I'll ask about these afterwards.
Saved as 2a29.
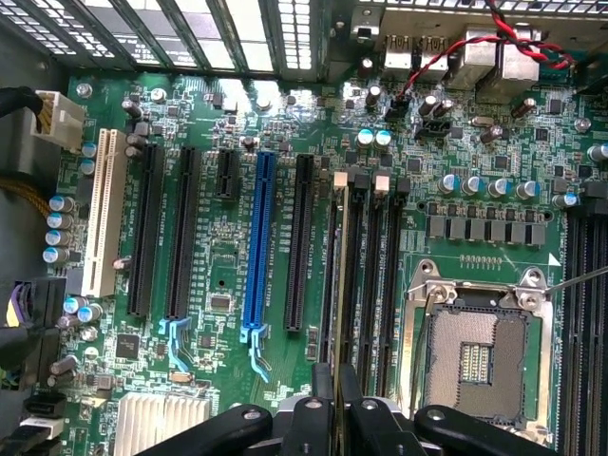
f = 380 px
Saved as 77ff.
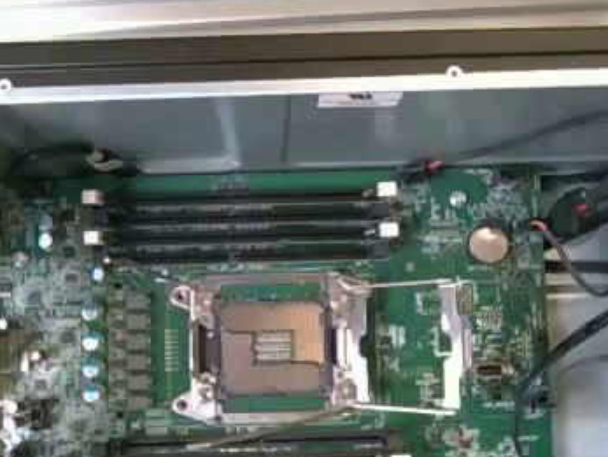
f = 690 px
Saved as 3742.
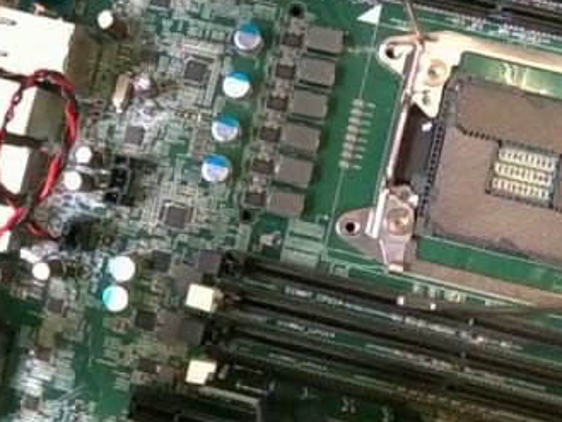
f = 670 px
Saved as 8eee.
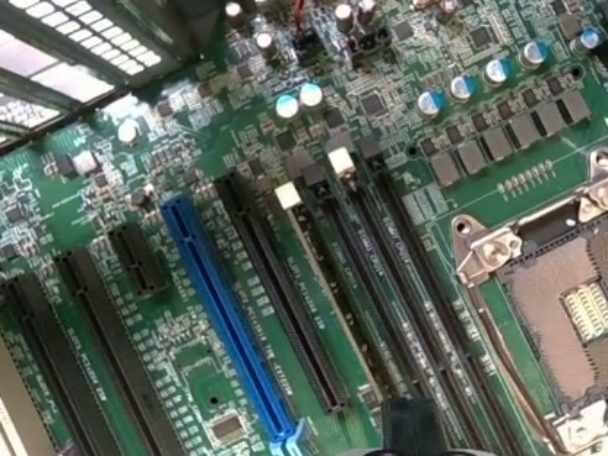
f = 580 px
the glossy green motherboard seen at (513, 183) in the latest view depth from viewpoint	0.200 m.
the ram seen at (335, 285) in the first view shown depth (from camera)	0.196 m.
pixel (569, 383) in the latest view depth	0.198 m.
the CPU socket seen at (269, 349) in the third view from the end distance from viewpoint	0.351 m.
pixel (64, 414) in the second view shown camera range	0.343 m.
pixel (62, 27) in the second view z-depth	0.387 m.
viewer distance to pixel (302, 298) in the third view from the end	0.355 m.
